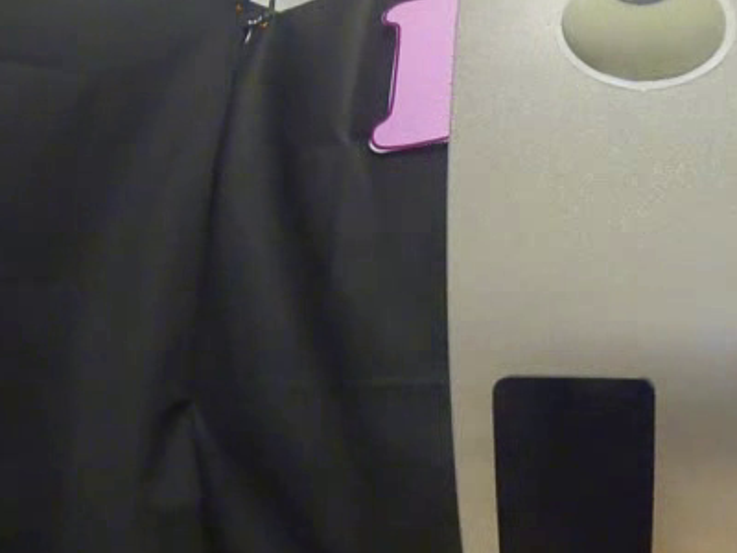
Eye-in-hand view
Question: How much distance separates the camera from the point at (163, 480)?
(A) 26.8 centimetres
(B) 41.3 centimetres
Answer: B

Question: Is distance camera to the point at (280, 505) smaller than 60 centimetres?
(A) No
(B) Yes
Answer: B

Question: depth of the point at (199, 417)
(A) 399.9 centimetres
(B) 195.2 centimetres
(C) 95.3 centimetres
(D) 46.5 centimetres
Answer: D

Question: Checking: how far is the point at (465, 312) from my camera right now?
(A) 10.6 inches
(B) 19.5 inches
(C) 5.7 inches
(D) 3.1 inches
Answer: C

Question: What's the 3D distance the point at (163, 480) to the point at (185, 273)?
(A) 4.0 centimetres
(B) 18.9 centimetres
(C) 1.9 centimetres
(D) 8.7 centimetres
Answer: B

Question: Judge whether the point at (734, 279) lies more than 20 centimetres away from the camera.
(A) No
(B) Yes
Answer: A

